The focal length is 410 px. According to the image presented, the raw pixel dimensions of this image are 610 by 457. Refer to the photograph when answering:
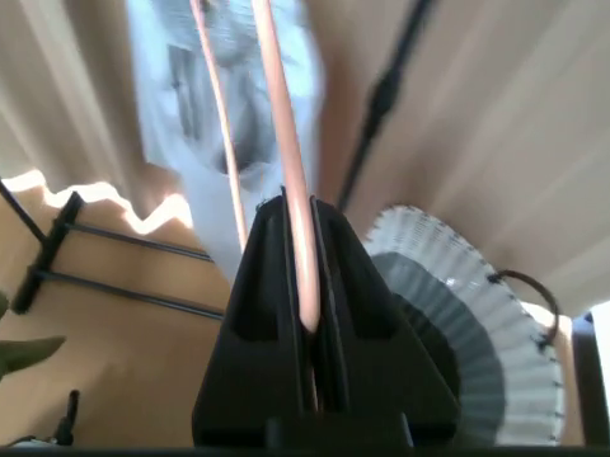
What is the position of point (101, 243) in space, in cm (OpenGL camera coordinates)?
(-59.1, -4.3, -115.4)

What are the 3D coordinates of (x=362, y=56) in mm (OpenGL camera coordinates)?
(90, 270, -660)

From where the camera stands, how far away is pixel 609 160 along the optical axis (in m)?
0.77

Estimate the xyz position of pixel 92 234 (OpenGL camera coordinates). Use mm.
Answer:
(-622, -17, -1161)

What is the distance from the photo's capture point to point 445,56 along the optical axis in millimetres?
635

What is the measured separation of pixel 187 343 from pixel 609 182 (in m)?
0.99

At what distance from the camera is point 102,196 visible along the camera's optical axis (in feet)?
3.97

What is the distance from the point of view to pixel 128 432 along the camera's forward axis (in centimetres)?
95.2

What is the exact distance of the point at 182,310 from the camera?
3.622 ft

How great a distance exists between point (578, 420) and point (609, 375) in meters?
0.14

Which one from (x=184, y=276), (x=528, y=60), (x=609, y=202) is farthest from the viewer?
(x=184, y=276)

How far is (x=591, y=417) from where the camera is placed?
1.12 meters

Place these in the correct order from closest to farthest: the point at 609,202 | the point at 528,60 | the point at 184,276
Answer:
1. the point at 528,60
2. the point at 609,202
3. the point at 184,276

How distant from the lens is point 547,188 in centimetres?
86.1

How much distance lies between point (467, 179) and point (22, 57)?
922 millimetres

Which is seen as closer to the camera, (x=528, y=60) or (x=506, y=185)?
(x=528, y=60)

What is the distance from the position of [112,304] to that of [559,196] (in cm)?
108.7

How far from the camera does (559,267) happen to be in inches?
42.88

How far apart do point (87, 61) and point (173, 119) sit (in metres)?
0.26

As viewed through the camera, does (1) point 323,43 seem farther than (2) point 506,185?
No

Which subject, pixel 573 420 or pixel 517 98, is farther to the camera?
pixel 573 420

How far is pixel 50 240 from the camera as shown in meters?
1.11

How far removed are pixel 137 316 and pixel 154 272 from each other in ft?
0.43
